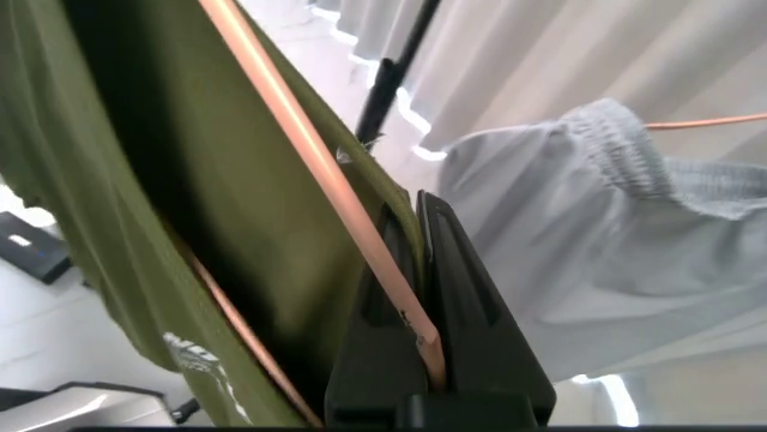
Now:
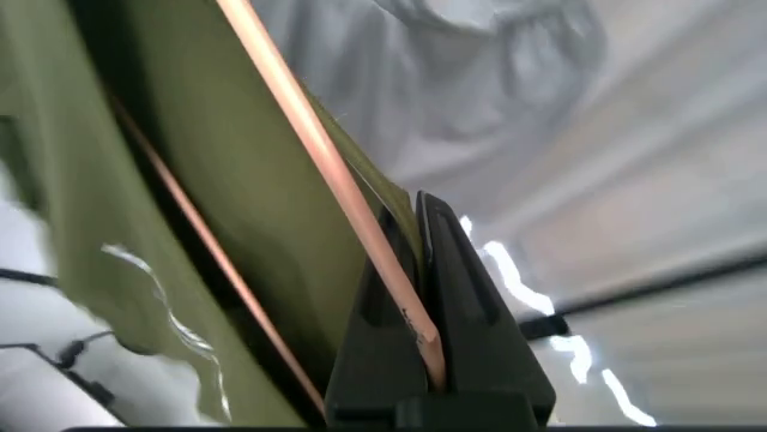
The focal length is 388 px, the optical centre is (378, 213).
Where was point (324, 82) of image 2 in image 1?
[521, 236]
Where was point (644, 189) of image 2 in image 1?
out of view
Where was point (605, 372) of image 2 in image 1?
out of view
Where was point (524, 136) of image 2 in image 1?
[717, 305]
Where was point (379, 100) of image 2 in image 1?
[568, 255]
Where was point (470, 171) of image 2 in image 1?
[636, 326]
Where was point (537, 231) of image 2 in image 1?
[673, 376]
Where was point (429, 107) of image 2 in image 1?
[616, 265]
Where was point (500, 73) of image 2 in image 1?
[715, 249]
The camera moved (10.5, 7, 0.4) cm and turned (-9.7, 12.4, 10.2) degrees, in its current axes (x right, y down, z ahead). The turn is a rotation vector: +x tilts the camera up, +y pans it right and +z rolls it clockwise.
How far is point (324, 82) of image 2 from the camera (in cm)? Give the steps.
In image 1: (521, 236)
Lens distortion: small
With the camera's turn undone = (521, 236) rotated by (9.7, -12.4, -10.2) degrees = (428, 153)
Shift in x = 428 - 324 = 104 px
Pixels from centre = 428 - 378 = 50 px
Depth = (focal length * move right - pixels from centre * move ahead) / shift = (388 * 10.5 - 50 * 0.4) / 104 = (4074 - 20) / 104 = 4054 / 104 = 39.0 cm
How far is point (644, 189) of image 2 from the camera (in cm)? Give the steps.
In image 1: out of view, so can't triangulate
Estimated depth ≈ 99.8 cm
